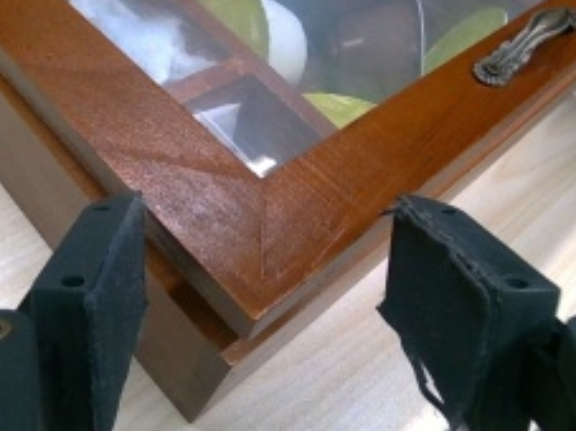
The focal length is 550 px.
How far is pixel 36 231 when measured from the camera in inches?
6.51

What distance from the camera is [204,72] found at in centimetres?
15.9

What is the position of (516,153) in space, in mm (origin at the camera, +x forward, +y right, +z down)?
(259, 101, -28)

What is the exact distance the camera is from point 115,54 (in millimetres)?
122

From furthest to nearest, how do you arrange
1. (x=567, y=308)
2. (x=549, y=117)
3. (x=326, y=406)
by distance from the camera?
(x=549, y=117) > (x=567, y=308) > (x=326, y=406)

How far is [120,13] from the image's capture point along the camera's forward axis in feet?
0.534

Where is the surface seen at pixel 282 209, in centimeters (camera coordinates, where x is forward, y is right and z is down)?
(10.2, -0.1, -0.1)

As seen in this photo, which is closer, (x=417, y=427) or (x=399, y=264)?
(x=399, y=264)

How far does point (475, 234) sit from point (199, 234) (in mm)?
44

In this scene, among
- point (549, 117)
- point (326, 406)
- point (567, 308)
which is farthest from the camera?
point (549, 117)

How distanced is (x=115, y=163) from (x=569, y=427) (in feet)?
0.259

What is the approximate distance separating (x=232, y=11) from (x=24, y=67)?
0.279 ft

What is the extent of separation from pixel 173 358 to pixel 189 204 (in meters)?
0.048

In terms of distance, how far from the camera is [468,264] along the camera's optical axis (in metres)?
0.081

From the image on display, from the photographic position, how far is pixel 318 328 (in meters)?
0.179

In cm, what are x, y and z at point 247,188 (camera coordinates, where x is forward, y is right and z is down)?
(10.3, -0.8, -0.5)

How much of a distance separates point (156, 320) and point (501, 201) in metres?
0.169

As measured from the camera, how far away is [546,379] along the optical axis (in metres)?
0.074

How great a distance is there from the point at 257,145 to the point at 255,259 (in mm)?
54

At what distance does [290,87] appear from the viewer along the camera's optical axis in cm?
16.5

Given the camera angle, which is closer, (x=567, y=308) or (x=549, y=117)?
(x=567, y=308)

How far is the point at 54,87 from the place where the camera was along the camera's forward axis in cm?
10.8
